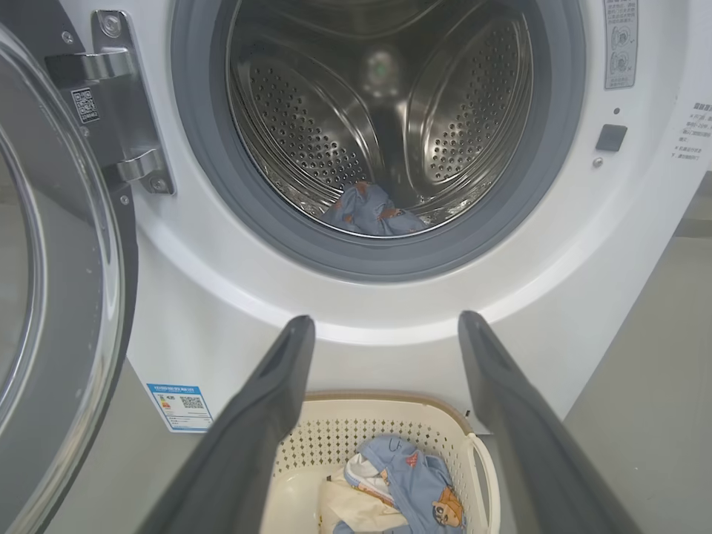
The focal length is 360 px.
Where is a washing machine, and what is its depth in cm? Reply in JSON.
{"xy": [184, 123], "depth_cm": 28.4}
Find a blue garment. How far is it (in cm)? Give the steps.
Pixel: (414, 472)
Edge pixels: (393, 500), (446, 466)
Size in the image = sqrt((446 - 393)^2 + (500 - 466)^2) = 63 px
True size ≈ 7.5 cm
Depth = focal length * true size / size in the image = 360 * 7.5 / 63 = 42.9 cm
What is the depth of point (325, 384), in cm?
44.6
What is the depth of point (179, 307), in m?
0.362
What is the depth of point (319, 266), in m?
0.369
